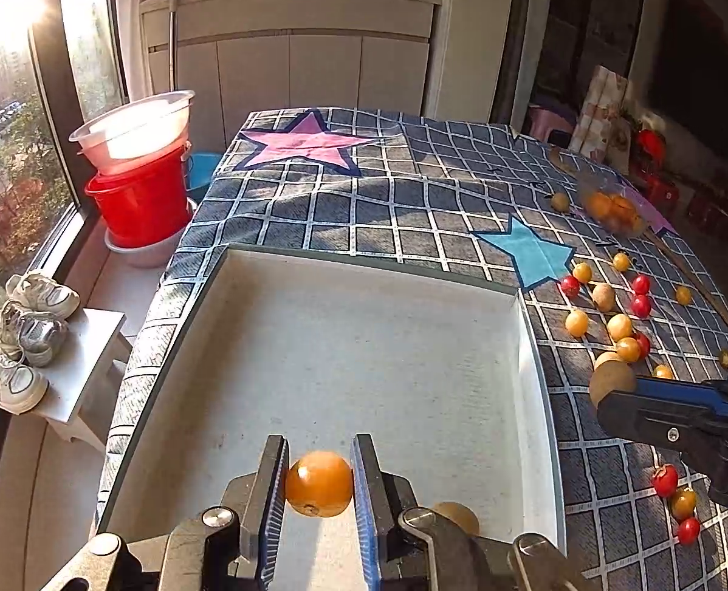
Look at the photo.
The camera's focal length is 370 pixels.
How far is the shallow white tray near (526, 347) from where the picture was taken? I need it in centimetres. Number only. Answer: 22
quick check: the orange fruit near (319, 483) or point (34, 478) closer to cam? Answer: orange fruit near (319, 483)
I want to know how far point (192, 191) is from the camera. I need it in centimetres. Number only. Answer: 121
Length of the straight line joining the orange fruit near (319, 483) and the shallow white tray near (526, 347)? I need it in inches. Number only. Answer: 7
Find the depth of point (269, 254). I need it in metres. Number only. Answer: 0.25
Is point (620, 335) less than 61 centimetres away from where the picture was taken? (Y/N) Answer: Y.
